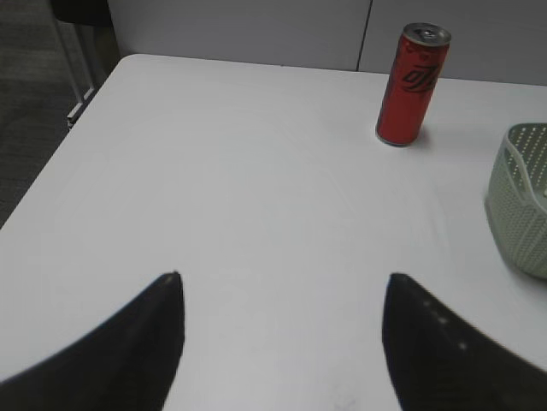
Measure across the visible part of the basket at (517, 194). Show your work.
Physical size ≈ 14.0 cm
Edges: (516, 125), (516, 266)
Apparent size = 266 - 125 = 141 px
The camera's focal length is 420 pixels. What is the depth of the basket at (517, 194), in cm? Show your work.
Distance from the camera = focal length · physical size / apparent size = 420 · 14.0 / 141 = 41.7 cm
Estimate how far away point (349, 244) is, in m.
0.423
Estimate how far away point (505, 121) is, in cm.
60.0
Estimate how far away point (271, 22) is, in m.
0.635
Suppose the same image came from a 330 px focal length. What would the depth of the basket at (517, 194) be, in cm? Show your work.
Distance from the camera = focal length · physical size / apparent size = 330 · 14.0 / 141 = 32.8 cm
